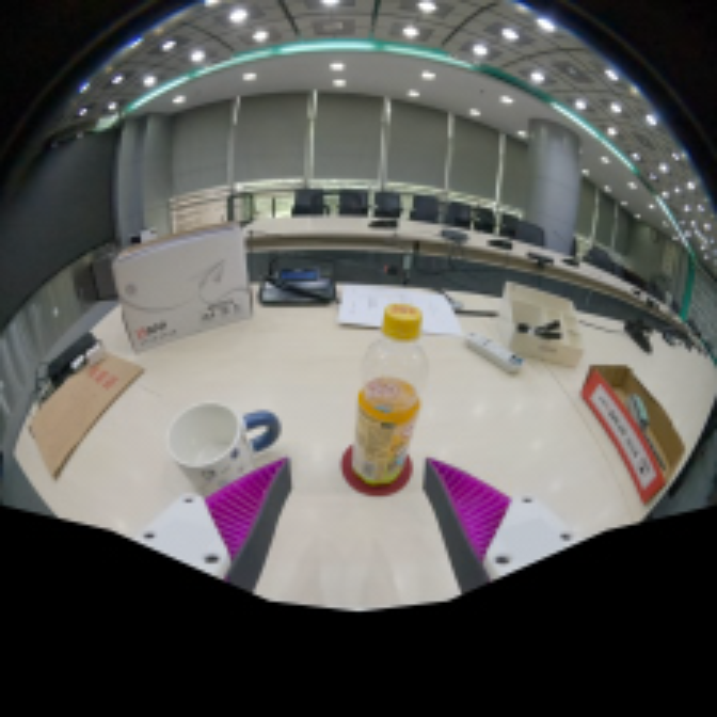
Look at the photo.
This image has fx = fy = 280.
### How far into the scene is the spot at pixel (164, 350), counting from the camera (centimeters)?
approximately 51.2 centimeters

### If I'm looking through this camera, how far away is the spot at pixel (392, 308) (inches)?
approximately 8.3 inches

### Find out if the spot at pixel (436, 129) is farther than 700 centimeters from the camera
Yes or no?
no

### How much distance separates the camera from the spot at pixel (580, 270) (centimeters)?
approximately 187.8 centimeters

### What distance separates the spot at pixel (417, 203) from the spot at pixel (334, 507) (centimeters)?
approximately 525.4 centimeters

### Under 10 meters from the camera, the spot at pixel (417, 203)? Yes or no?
yes

